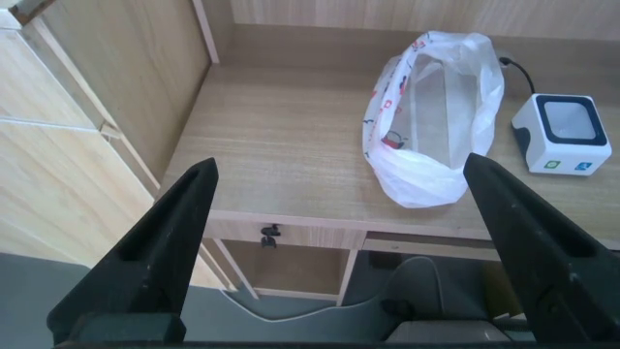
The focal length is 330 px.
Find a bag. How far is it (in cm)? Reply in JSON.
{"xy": [429, 119], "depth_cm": 56.3}
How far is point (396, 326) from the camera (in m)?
1.052
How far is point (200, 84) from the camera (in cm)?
62.6
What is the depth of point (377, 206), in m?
0.472
